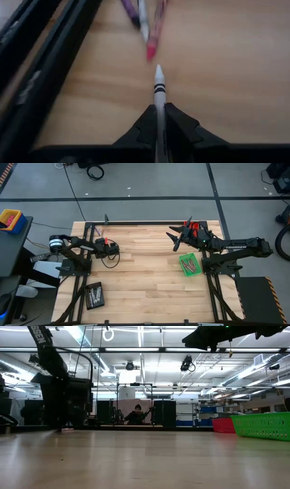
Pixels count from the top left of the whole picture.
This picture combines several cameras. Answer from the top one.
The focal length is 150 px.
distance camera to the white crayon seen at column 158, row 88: 10.2 cm.
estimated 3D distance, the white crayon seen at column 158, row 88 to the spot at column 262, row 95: 6.7 cm.
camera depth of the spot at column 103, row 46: 12.5 cm.
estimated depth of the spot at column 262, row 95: 9.7 cm.
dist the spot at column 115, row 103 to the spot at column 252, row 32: 11.5 cm.
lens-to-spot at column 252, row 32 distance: 11.5 cm.
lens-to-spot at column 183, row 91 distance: 10.2 cm.
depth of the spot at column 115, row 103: 10.5 cm.
